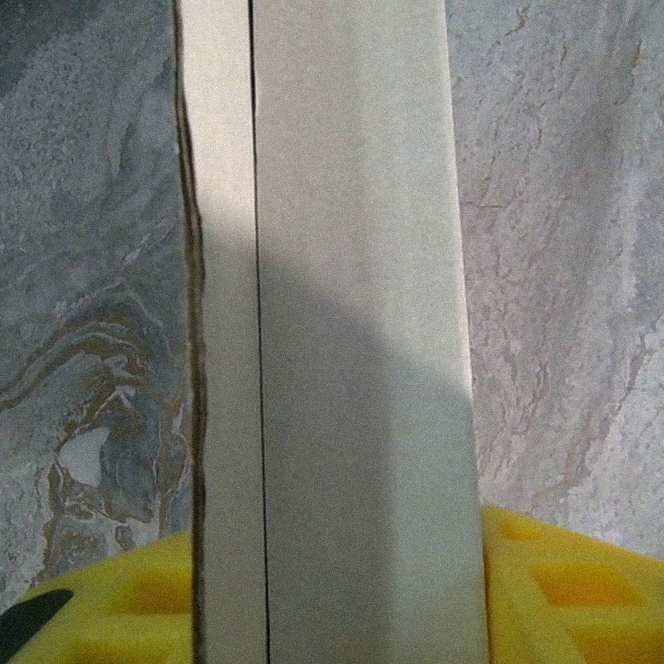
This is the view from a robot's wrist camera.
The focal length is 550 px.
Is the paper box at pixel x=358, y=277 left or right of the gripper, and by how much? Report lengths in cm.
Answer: 0.2 to the left
